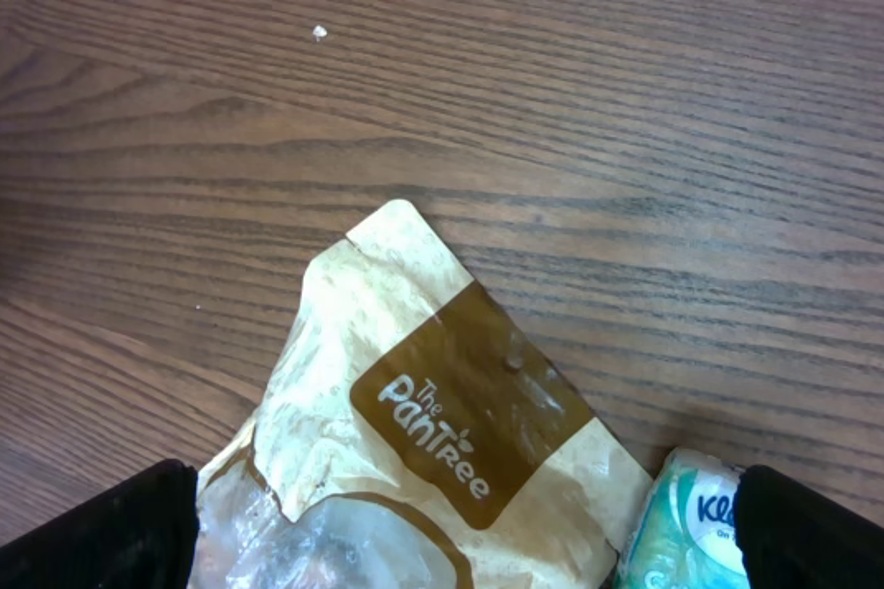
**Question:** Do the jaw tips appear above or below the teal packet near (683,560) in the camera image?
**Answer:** In the camera image, the jaw tips are above the teal packet near (683,560).

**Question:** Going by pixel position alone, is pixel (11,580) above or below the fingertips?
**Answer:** Pixel (11,580) appears below the fingertips in the shot.

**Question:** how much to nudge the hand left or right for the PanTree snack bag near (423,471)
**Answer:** Just about 1.9 centimeters to the left.

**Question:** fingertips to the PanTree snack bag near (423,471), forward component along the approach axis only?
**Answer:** 7.0 centimeters forward.

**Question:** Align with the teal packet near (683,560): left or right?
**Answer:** Hmm, right.

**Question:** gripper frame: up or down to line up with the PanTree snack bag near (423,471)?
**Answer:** Shift down.

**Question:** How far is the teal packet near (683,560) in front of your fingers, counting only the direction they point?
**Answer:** 4.9 centimeters from the fingertips.

